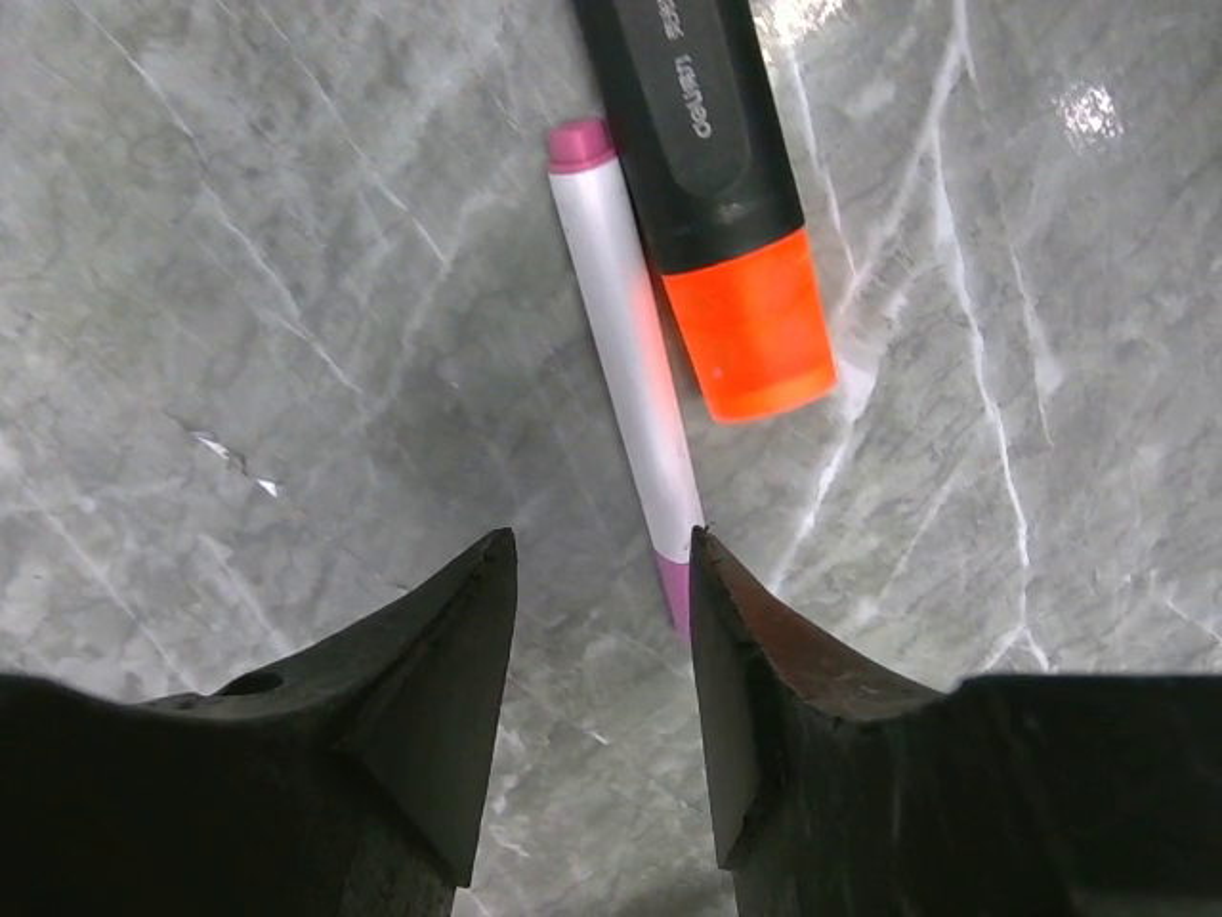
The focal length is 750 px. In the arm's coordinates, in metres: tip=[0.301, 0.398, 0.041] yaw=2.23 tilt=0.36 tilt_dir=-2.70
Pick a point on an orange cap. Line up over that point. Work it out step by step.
Orange cap: pixel (749, 310)
Going straight down, the gripper lands at: (594, 481)
Offset right in the picture ≈ 0.029 m
Offset up in the picture ≈ 0.045 m
Picture right, in the arm's axes = (cos(yaw), sin(yaw)) = (cos(2.23), sin(2.23)) = (-0.612, 0.790)
Picture up, in the arm's axes = (-sin(yaw), cos(yaw)) = (-0.790, -0.612)
Move = offset right * picture right + offset up * picture up = 0.029 * (-0.612, 0.790) + 0.045 * (-0.790, -0.612) = (-0.053, -0.005) m
Goal = tip + move = (0.301, 0.398) + (-0.053, -0.005) = (0.248, 0.393) m
Distance to move = sqrt((-0.053)^2 + (-0.005)^2) = 0.053 m
Lined up before the move (within 0.02 m)? 0.053 >= 0.02, so no
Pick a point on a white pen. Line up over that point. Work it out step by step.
White pen: pixel (583, 170)
Going straight down, the gripper lands at: (594, 481)
Offset right in the picture ≈ 0.000 m
Offset up in the picture ≈ 0.068 m
Picture right, in the arm's axes = (cos(yaw), sin(yaw)) = (cos(2.23), sin(2.23)) = (-0.612, 0.790)
Picture up, in the arm's axes = (-sin(yaw), cos(yaw)) = (-0.790, -0.612)
Move = offset right * picture right + offset up * picture up = 0.000 * (-0.612, 0.790) + 0.068 * (-0.790, -0.612) = (-0.054, -0.042) m
Goal = tip + move = (0.301, 0.398) + (-0.054, -0.042) = (0.247, 0.356) m
Distance to move = sqrt((-0.054)^2 + (-0.042)^2) = 0.068 m
Lined up before the move (within 0.02 m)? 0.068 >= 0.02, so no
